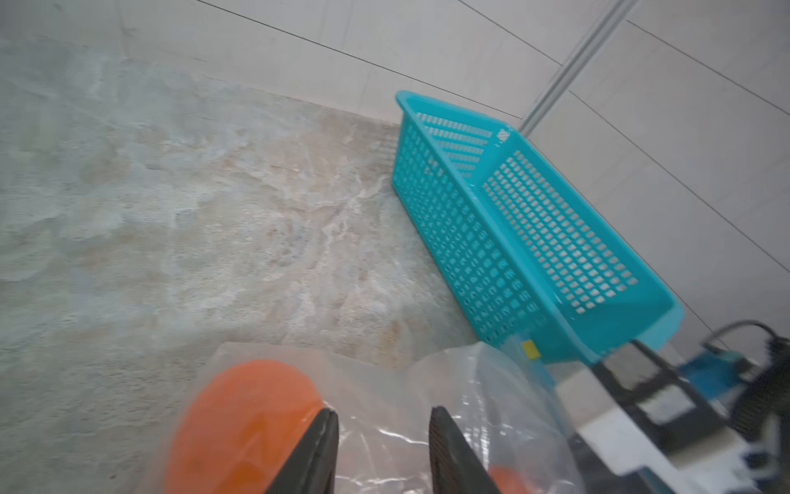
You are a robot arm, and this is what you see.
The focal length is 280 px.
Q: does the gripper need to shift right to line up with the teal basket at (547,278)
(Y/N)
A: Y
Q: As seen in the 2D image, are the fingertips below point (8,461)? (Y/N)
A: N.
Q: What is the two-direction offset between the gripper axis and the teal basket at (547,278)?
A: Move the gripper 0.254 metres right and 0.130 metres down.
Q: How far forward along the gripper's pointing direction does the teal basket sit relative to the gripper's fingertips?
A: 0.305 metres along the approach axis.
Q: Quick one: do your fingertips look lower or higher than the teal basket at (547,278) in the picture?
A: The fingertips are lower in the picture.
